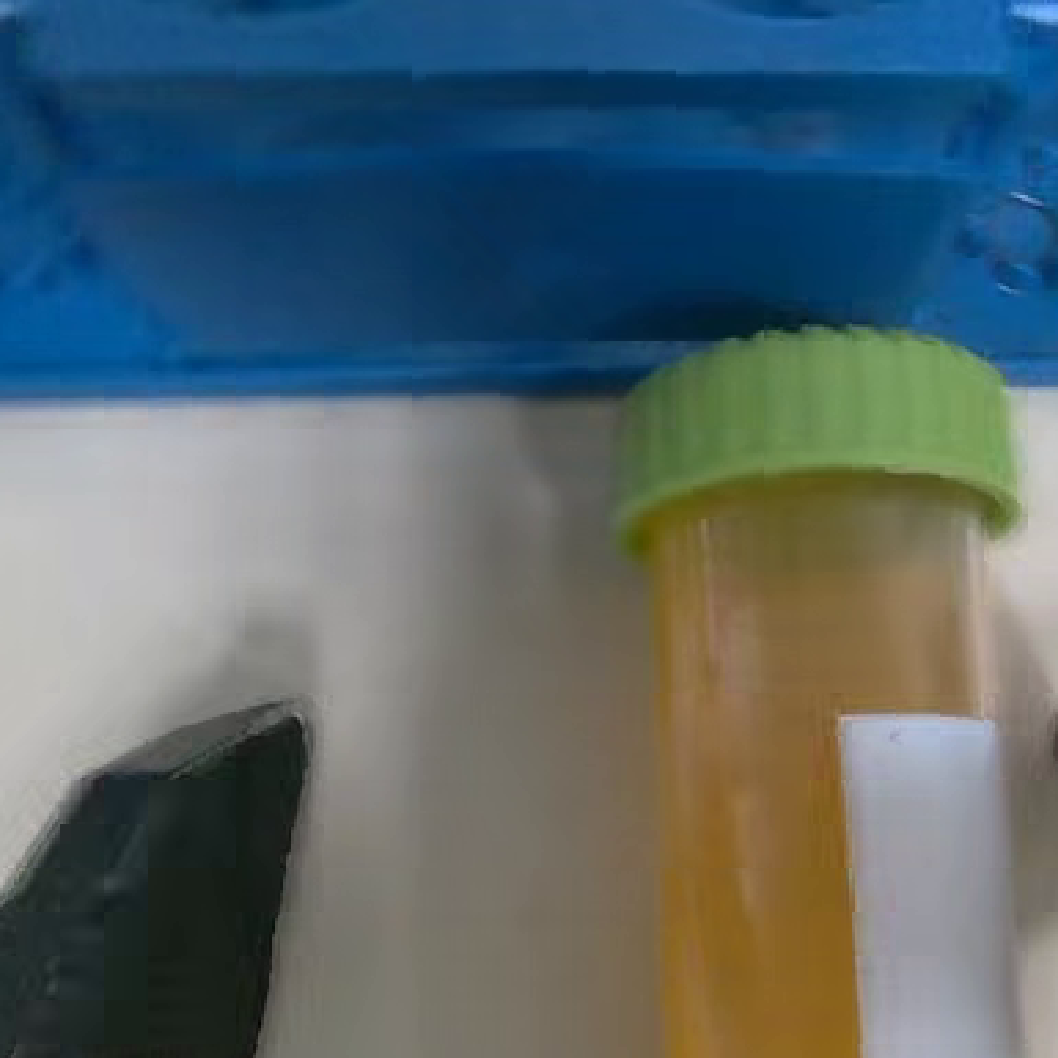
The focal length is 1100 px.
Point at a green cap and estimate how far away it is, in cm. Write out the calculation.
Pixel: (823, 399)
Endpoints: (624, 442), (1008, 425)
Span in the image = sqrt((1008 - 624)**2 + (442 - 425)**2) = 384 px
Real span ~ 3.2 cm
Distance from the camera = focal length * real span / span in the image = 1100 * 3.2 / 384 = 9.2 cm
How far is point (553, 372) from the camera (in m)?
0.109
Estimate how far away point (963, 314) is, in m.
0.104
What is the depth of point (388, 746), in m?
0.104
